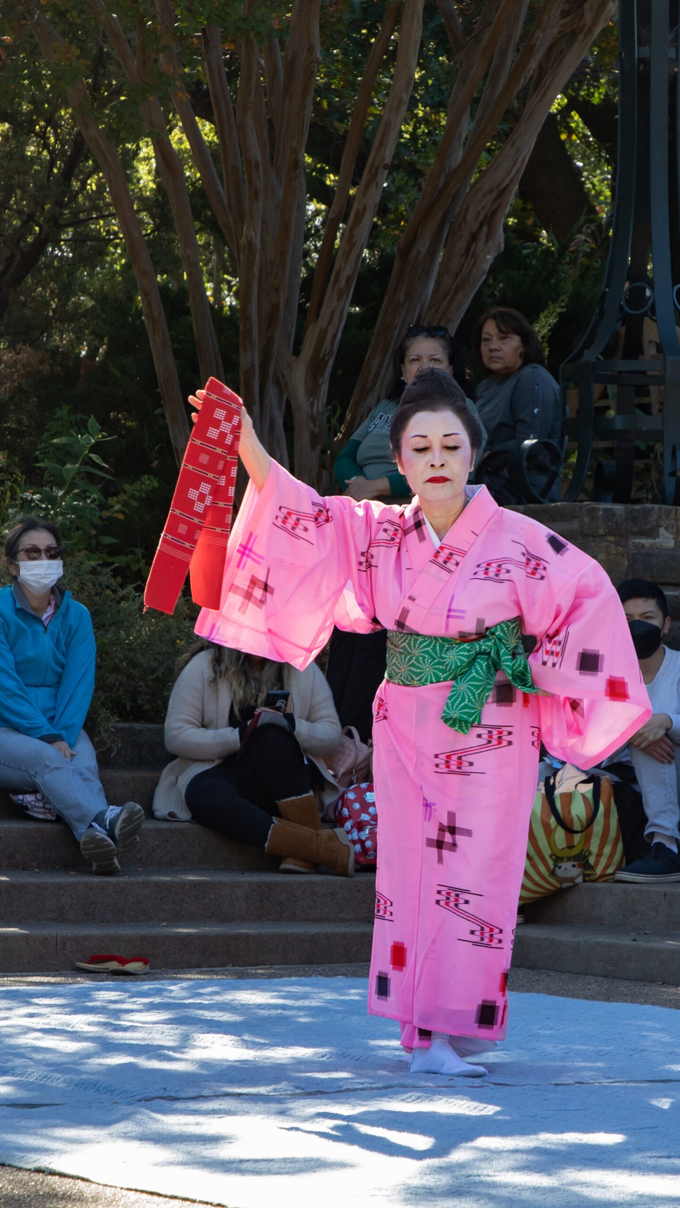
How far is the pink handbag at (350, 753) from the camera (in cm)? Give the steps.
Edge pixels: (346, 726), (346, 788)
Actual span ~ 25.2 cm
Span in the image = 788 - 726 = 62 px
Focal length ~ 2770 px
Depth = focal length * actual span / span in the image = 2770 * 25.2 / 62 = 1125.9 cm
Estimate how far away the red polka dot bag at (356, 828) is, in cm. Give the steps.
Edge pixels: (362, 782), (361, 865)
Actual span ~ 31.9 cm
Span in the image = sqrt((362 - 361)**2 + (865 - 782)**2) = 83 px
Depth = focal length * actual span / span in the image = 2770 * 31.9 / 83 = 1064.6 cm
